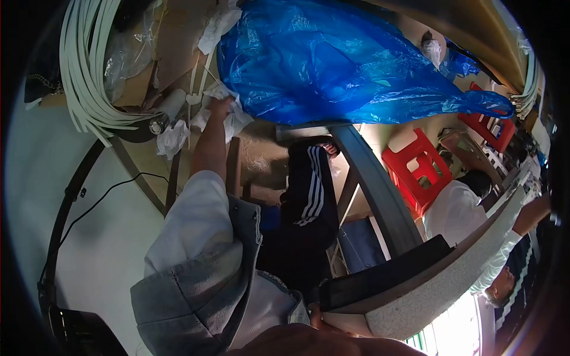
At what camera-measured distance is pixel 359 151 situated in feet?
2.12

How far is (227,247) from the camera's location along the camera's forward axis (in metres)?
0.18

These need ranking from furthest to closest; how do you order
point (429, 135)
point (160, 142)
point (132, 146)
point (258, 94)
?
point (429, 135)
point (132, 146)
point (160, 142)
point (258, 94)

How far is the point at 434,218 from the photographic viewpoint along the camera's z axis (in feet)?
2.32

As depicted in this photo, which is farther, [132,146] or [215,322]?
[132,146]

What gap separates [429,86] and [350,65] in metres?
0.27

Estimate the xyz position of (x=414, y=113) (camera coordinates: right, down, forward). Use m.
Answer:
(0.494, -0.249, 0.529)

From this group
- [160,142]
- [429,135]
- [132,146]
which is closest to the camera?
[160,142]

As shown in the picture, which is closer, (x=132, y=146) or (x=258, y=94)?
(x=258, y=94)

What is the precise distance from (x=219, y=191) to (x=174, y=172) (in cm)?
54.8

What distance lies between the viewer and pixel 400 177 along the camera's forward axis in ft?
3.05

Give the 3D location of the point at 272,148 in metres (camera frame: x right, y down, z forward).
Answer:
(-0.059, -0.145, 0.859)

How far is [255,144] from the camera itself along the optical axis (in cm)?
82.2

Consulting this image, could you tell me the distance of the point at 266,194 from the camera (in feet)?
3.51

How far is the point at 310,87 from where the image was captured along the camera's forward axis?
44.1 centimetres

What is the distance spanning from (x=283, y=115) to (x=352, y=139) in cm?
29.9

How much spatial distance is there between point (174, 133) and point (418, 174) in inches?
60.55

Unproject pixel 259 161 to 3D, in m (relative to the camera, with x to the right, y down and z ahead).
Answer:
(-0.122, -0.085, 0.905)

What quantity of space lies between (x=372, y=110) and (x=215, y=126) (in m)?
0.57

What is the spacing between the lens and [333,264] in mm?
1056

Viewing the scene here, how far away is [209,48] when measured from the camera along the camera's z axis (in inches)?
16.92

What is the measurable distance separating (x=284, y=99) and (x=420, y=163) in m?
1.14

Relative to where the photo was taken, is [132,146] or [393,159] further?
[393,159]
